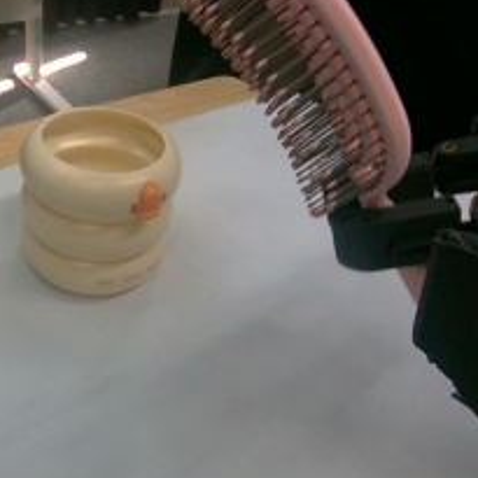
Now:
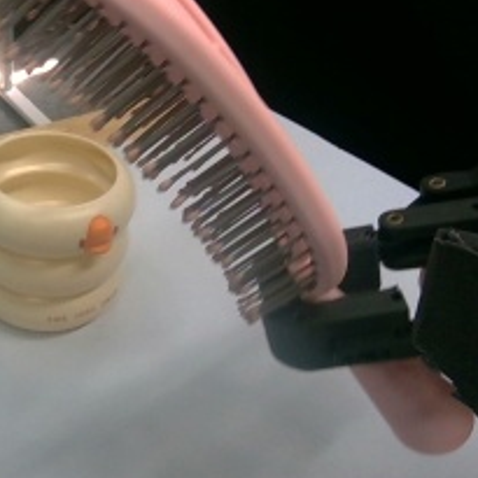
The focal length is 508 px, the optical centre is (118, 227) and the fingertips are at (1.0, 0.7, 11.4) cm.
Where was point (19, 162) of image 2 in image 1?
[71, 135]
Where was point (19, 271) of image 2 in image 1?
[72, 235]
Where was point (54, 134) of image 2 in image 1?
[103, 109]
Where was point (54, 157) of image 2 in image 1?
[103, 132]
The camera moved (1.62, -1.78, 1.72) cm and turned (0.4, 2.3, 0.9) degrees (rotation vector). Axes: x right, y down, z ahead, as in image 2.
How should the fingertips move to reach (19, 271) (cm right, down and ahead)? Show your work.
In image 1: (72, 235)
Lens distortion: small
Corrected for the turn = (72, 235) rotated by (-0.4, -2.3, -0.9) degrees = (52, 239)
Shift in x = 52 - 19 = 33 px
Pixels from centre = 52 - 118 = -66 px
Depth = (focal length * move right - pixels from centre * move ahead) / shift = (508 * 1.62 - (-66) * 1.72) / 33 = (822.96 - (-113.52)) / 33 = 936.48 / 33 = 28.4 cm
Right of the camera = (x - centre x) * depth / focal length = (19 - 118) * 28.4 / 508 = -5.5 cm
Down from the camera = (y - centre y) * depth / focal length = (271 - 227) * 28.4 / 508 = 2.5 cm
From the fingertips = (right, down, depth) - fingertips = (-5.5, 2.5, 28.4) - (1.0, 0.7, 11.4) = (-6.5, 1.8, 17.0) cm
Is that point where the fingertips would close? no
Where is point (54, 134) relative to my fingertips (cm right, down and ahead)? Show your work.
In image 1: (103, 109)
Lens distortion: small
Corrected for the turn = (103, 109) rotated by (-0.4, -2.3, -0.9) degrees = (81, 113)
Shift in x = 81 - 54 = 27 px
Pixels from centre = 81 - 118 = -37 px
Depth = (focal length * move right - pixels from centre * move ahead) / shift = (508 * 1.62 - (-37) * 1.72) / 27 = (822.96 - (-63.64)) / 27 = 886.6 / 27 = 32.8 cm
Right of the camera = (x - centre x) * depth / focal length = (54 - 118) * 32.8 / 508 = -4.1 cm
Down from the camera = (y - centre y) * depth / focal length = (134 - 227) * 32.8 / 508 = -6.0 cm
From the fingertips = (right, down, depth) - fingertips = (-4.1, -6.0, 32.8) - (1.0, 0.7, 11.4) = (-5.1, -6.7, 21.4) cm
Is that point where the fingertips would close? no
